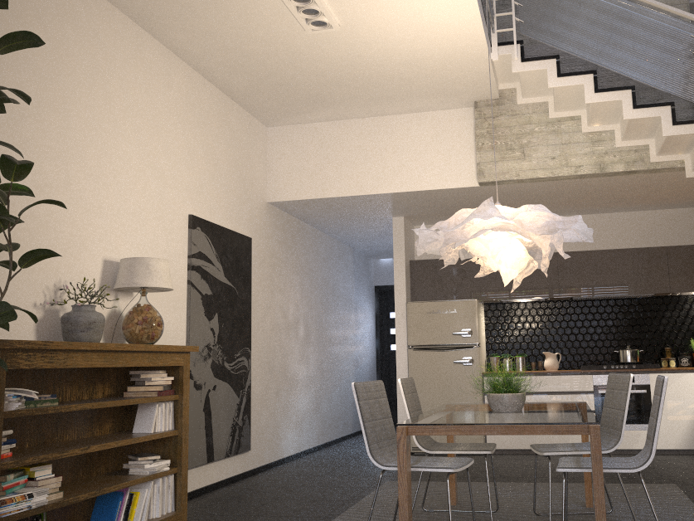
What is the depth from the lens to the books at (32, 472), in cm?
381.3
